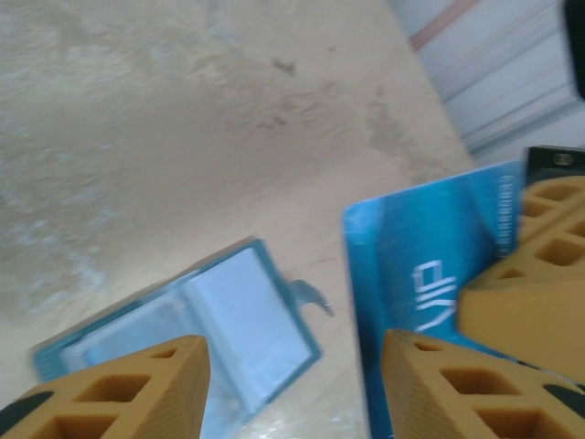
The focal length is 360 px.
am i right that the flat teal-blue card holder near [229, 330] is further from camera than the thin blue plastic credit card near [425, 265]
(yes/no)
yes
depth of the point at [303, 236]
0.318 metres
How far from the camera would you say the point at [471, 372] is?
0.071 metres
